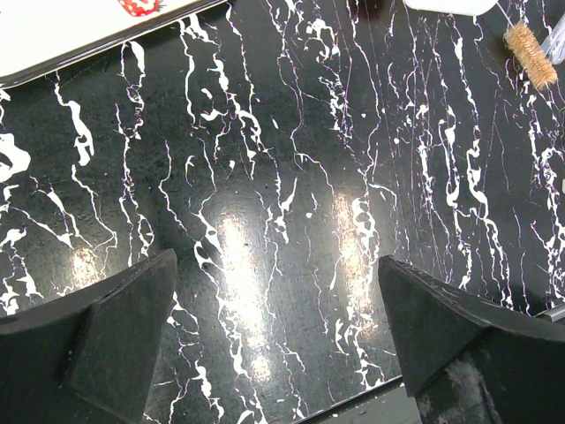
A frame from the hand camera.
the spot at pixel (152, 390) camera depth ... 29.0 cm
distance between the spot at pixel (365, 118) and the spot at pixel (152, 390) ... 33.3 cm
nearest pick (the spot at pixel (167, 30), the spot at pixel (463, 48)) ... The spot at pixel (167, 30)
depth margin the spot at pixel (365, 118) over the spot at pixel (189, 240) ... 6.6 cm
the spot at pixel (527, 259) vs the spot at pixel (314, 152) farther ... The spot at pixel (527, 259)
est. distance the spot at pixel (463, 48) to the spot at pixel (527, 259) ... 28.5 cm
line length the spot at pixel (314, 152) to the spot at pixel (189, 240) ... 15.0 cm
